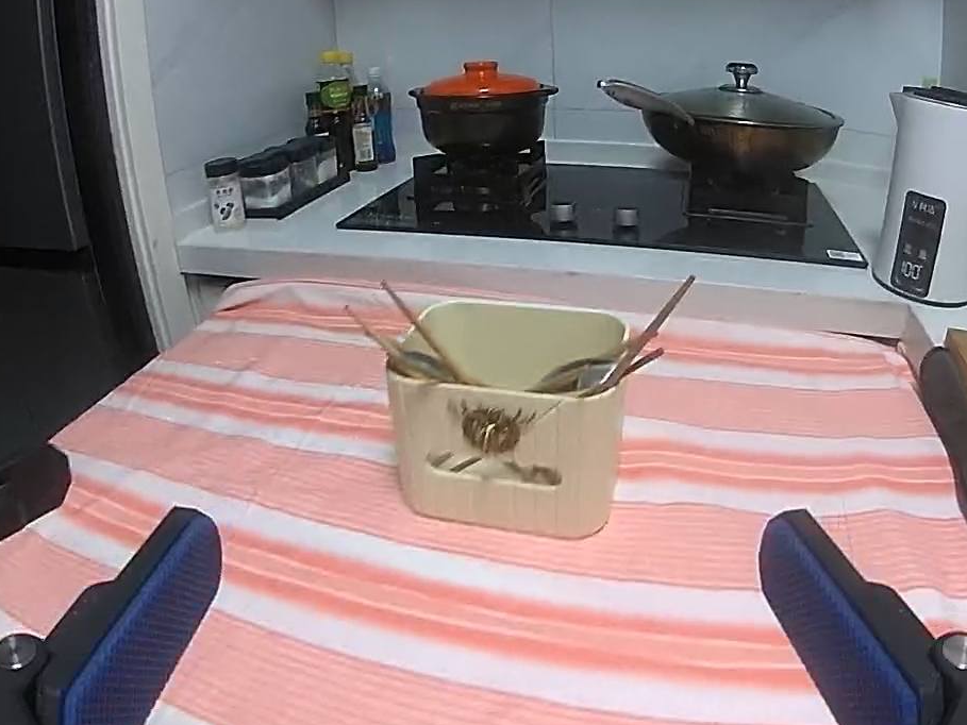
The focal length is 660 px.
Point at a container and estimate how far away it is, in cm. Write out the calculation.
Position in the image: (537, 457)
Edge pixels: (390, 407), (622, 428)
Size in the image = √((622 - 390)² + (428 - 407)²) = 233 px
Real size ≈ 15.8 cm
Distance = focal length · real size / size in the image = 660 · 15.8 / 233 = 44.8 cm
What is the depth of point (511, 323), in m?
0.532
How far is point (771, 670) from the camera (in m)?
0.329
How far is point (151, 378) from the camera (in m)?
0.678
